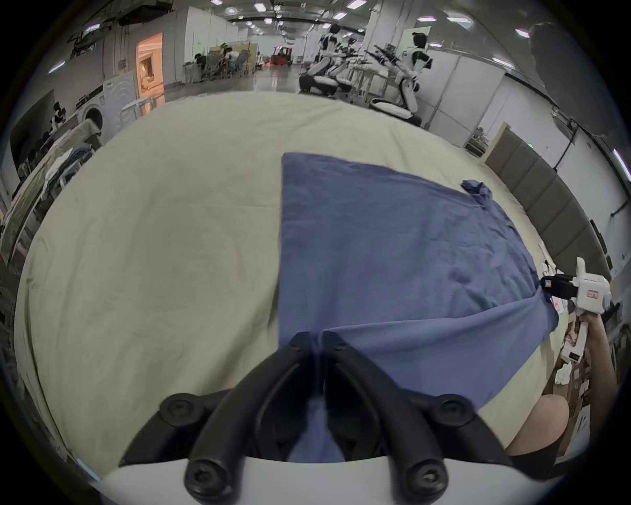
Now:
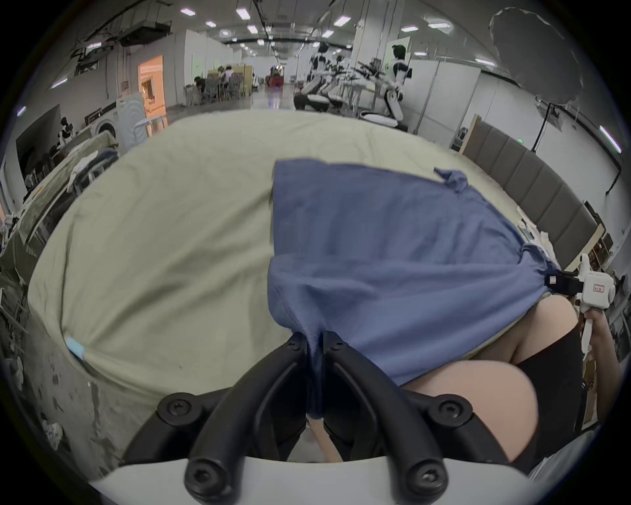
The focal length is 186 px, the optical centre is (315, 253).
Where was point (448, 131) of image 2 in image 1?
[464, 130]
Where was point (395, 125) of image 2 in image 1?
[409, 117]
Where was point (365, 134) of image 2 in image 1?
[389, 135]
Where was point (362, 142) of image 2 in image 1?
[393, 155]
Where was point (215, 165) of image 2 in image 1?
[157, 220]
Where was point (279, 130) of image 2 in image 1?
[273, 128]
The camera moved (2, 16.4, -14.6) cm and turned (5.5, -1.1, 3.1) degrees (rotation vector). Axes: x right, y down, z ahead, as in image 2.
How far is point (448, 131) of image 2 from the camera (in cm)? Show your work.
In image 1: (464, 130)
Lens distortion: too large to triangulate
Estimated depth ≈ 204.2 cm
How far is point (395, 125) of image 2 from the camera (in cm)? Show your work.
In image 1: (409, 117)
Lens distortion: too large to triangulate
Estimated depth ≈ 208.6 cm
